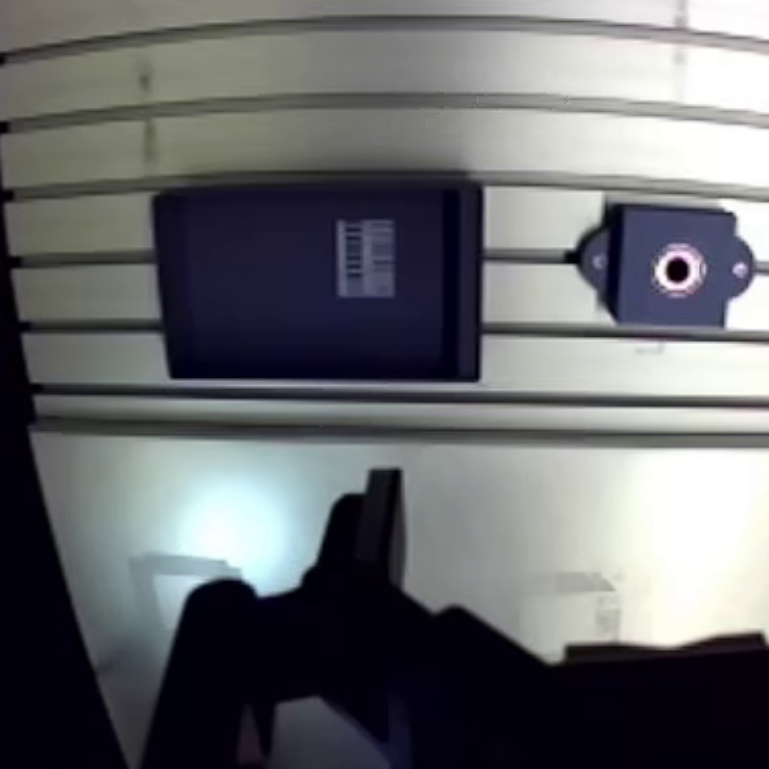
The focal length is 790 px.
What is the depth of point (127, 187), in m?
0.490
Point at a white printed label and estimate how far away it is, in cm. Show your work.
Pixel: (365, 236)
Endpoints: (366, 219), (366, 297)
Size in pixels = 297 - 219 = 78 px
Actual size ~ 5.1 cm
Depth = focal length * actual size / size in pixels = 790 * 5.1 / 78 = 51.7 cm
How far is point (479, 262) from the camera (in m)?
0.477
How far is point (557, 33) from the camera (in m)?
0.449
